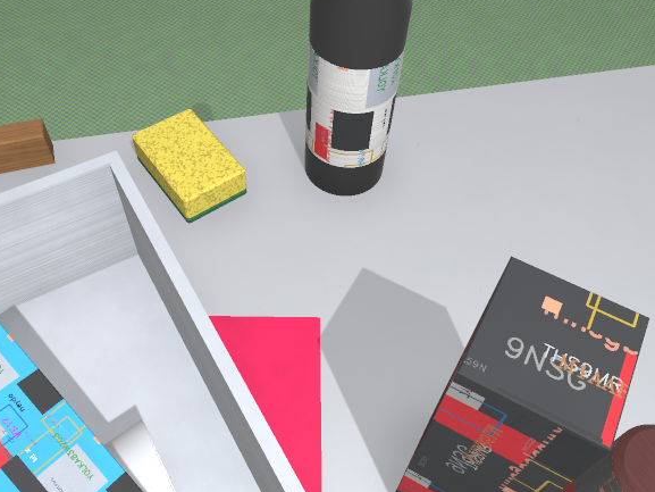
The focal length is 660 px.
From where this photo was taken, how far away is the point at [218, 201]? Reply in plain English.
Approximately 23.3 inches.
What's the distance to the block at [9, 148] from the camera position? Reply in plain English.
About 23.1 inches.
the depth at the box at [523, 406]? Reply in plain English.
Close to 10.9 inches.
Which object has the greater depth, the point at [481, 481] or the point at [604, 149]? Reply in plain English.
The point at [604, 149] is deeper.
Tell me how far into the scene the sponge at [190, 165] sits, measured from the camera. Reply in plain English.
Around 23.0 inches.
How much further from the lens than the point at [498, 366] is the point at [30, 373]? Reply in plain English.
It's 2.5 inches deeper.
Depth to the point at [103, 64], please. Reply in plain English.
82.0 inches.
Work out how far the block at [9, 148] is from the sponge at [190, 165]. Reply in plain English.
6.6 inches
